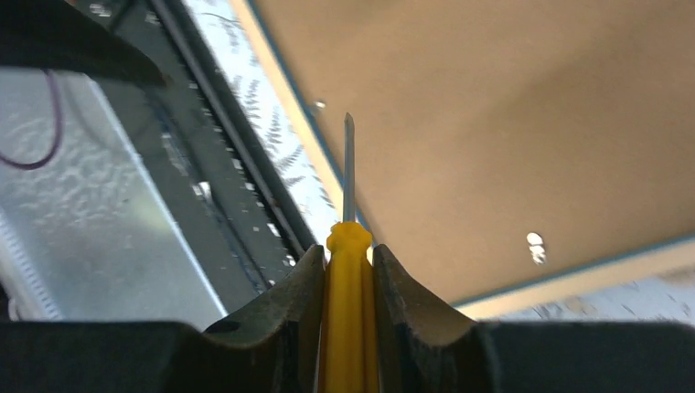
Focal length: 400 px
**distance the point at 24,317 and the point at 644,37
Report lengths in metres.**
0.893 m

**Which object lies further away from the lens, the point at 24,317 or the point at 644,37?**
the point at 24,317

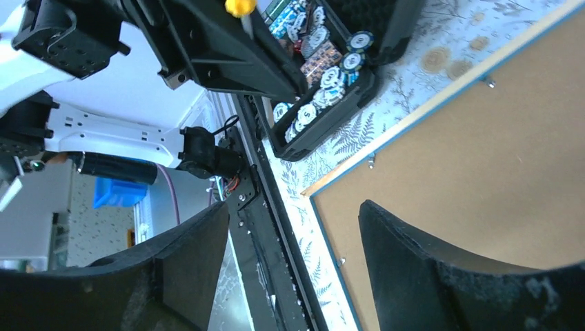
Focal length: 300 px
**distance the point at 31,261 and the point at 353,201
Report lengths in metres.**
2.314 m

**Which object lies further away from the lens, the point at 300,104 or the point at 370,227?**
the point at 300,104

